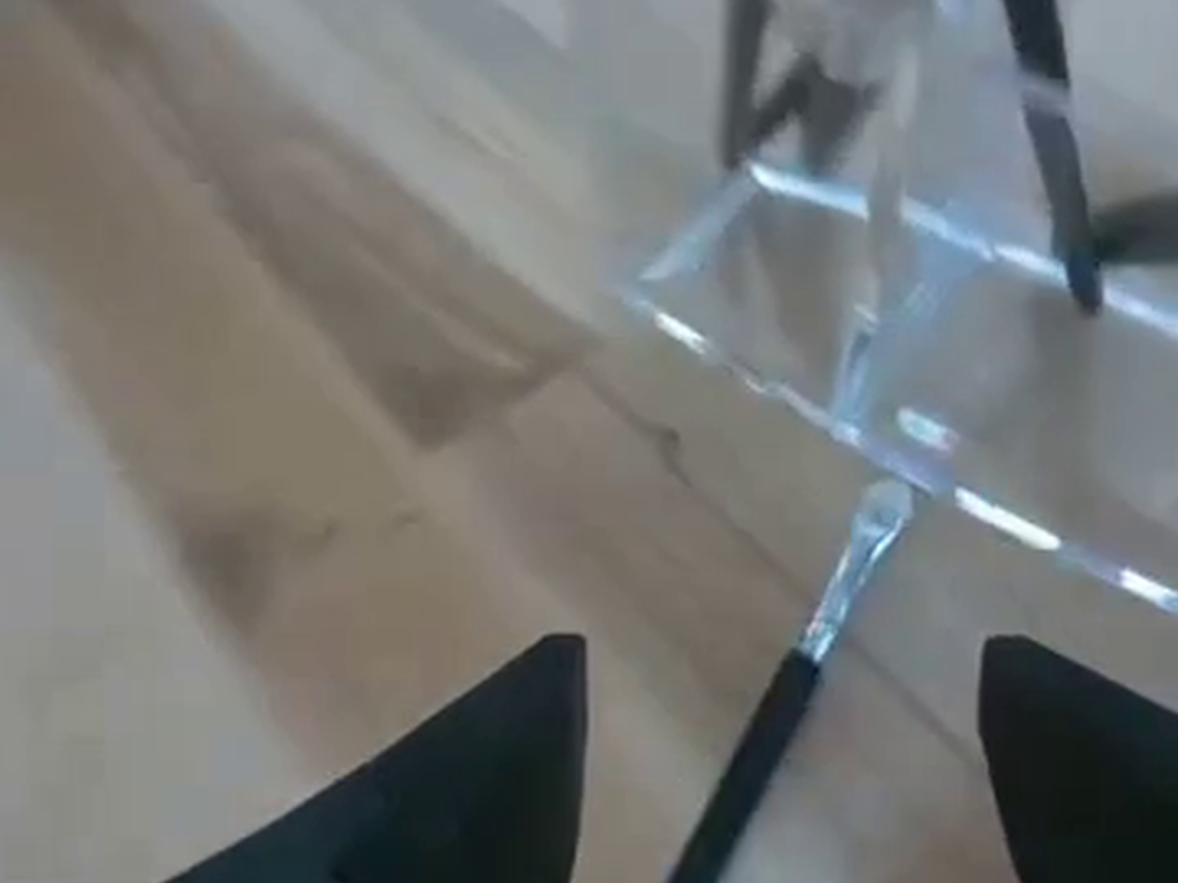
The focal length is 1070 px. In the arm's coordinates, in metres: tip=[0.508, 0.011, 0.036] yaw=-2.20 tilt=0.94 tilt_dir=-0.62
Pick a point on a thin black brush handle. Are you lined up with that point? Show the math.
Thin black brush handle: at (786, 701)
Where the gripper would land if it went straight down: (762, 804)
Gap right in the image ≈ 0.004 m
Gap up in the image ≈ 0.015 m
Image right, in the arm's axes = (cos(yaw), sin(yaw)) = (cos(-2.20), sin(-2.20)) = (-0.589, -0.808)
Image up, in the arm's axes = (-sin(yaw), cos(yaw)) = (0.808, -0.589)
Move = gap right * image right + gap up * image up = 0.004 * (-0.589, -0.808) + 0.015 * (0.808, -0.589) = (0.010, -0.012) m
Goal = tip + move = (0.508, 0.011) + (0.010, -0.012) = (0.518, -0.001) m
Length of the move = sqrt(0.010^2 + (-0.012)^2) = 0.016 m
Lined up (within 0.02 m)? 0.016 < 0.02, so yes
